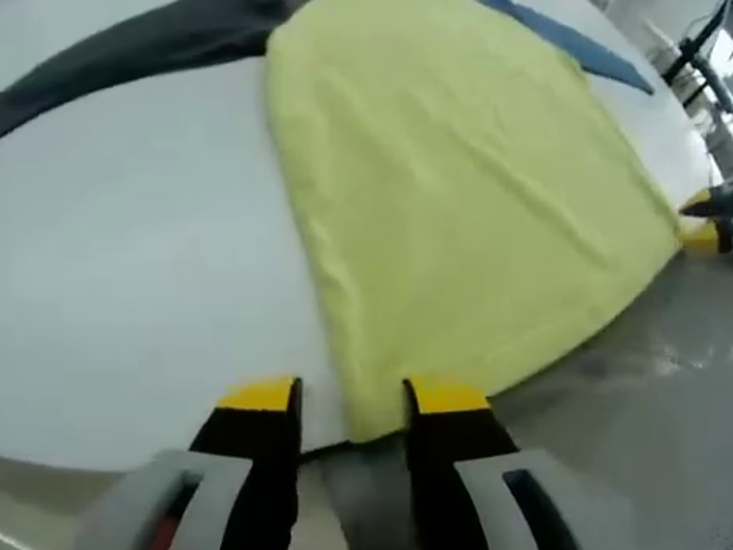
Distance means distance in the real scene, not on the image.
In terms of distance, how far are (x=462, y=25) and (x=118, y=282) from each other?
353mm

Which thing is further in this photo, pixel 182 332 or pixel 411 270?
pixel 411 270

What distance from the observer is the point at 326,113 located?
0.177m

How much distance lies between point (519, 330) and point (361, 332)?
3.36 inches

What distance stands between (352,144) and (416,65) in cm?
10.1

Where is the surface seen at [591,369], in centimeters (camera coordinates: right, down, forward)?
(14.1, 6.3, 16.6)

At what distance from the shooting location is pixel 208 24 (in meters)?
0.183

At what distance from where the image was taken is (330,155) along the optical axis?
16.9 cm

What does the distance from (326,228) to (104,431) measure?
0.153m

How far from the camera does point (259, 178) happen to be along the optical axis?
0.159 meters

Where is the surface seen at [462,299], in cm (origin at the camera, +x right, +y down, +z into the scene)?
(4.8, 1.3, 16.0)

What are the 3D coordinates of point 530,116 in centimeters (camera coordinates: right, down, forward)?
(13.4, -12.2, 21.8)

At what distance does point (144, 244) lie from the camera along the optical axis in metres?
0.137

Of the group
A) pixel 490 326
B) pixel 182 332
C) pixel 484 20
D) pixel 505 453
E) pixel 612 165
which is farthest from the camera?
pixel 484 20

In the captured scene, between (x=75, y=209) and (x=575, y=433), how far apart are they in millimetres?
321

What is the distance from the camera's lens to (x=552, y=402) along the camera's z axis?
155mm

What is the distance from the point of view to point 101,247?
0.130 m

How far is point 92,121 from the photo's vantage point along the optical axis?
147 millimetres

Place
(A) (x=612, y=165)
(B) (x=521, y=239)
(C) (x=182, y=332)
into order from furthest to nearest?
(A) (x=612, y=165) → (B) (x=521, y=239) → (C) (x=182, y=332)

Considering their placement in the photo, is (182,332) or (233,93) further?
(233,93)

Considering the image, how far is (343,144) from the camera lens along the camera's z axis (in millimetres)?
172

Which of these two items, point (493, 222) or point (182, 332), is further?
point (493, 222)
